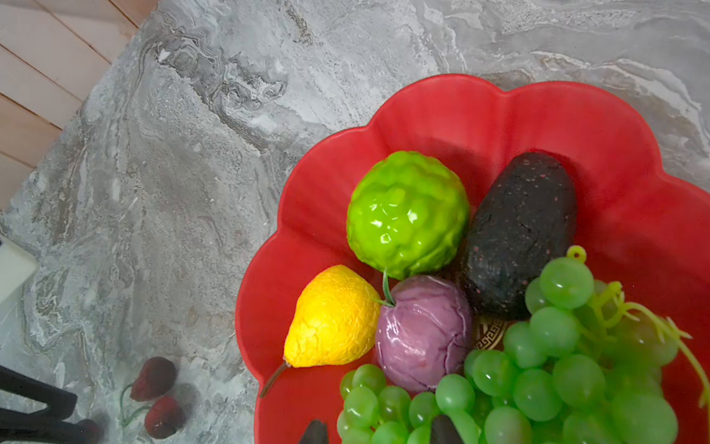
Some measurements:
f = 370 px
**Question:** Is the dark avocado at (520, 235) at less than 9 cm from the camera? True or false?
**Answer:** False.

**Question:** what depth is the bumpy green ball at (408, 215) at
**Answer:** Maybe 18.2 cm.

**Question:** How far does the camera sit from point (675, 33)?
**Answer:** 23.0 cm or so.

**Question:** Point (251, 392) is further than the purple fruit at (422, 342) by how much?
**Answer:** Roughly 8.9 cm farther from the camera.

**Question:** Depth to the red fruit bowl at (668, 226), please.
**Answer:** 16.2 cm or so.

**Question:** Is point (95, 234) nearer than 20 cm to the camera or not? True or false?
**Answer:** False.

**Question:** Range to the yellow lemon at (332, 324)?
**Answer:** Looks like 19.9 cm.

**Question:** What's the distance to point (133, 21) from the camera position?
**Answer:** It's 59.3 cm away.

